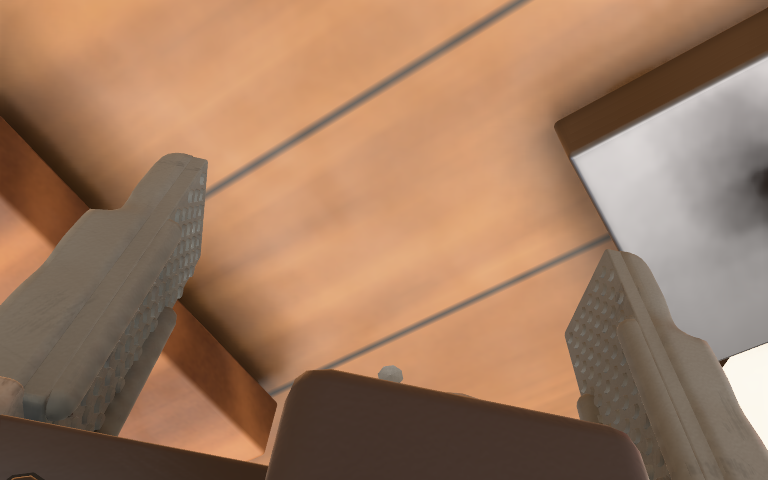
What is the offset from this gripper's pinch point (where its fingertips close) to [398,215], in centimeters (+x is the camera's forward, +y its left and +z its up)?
(7.7, -0.2, 1.2)

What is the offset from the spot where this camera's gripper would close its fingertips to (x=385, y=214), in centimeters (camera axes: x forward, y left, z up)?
(7.7, 0.3, 1.2)

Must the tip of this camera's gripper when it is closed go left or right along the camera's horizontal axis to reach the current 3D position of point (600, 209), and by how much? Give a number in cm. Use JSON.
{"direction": "right", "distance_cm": 6.3}

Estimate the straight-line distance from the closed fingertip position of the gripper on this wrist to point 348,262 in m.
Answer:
0.091

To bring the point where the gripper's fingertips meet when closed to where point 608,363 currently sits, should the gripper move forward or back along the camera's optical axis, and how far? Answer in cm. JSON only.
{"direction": "back", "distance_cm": 2.0}

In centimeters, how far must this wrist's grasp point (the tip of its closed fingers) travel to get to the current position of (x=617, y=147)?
7.7

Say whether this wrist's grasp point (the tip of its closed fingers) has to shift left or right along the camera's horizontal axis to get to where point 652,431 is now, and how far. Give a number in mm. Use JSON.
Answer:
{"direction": "right", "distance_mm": 44}

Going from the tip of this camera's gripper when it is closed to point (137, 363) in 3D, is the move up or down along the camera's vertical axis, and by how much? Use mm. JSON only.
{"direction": "down", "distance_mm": 20}

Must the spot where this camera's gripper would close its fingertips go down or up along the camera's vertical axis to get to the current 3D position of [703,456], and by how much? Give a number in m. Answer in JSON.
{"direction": "down", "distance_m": 0.031}

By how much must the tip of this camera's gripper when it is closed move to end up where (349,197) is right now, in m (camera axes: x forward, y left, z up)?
(0.074, 0.016, 0.018)

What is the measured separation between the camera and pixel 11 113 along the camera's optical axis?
8.77 inches

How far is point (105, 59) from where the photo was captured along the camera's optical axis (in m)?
0.211

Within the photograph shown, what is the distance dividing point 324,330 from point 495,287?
72 mm

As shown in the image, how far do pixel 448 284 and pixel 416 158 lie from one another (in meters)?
0.054

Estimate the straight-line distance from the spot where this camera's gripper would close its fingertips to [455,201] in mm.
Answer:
78

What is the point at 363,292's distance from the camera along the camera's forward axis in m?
0.254

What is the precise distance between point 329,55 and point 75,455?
0.162 m

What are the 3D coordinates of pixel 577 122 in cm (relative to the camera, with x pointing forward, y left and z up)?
(20.3, -6.1, 3.7)

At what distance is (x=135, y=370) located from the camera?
0.396ft

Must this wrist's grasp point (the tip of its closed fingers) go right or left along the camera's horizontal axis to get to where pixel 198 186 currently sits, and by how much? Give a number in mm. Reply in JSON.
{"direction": "left", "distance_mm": 45}
